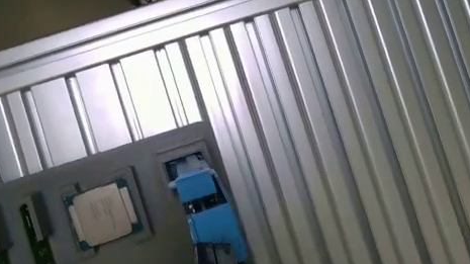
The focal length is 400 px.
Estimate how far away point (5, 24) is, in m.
1.179
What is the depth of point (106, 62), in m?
0.336
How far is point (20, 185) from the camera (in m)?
0.322
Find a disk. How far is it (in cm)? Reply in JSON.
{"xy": [208, 215], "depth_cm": 16.9}
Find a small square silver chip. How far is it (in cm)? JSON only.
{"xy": [104, 215], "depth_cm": 30.6}
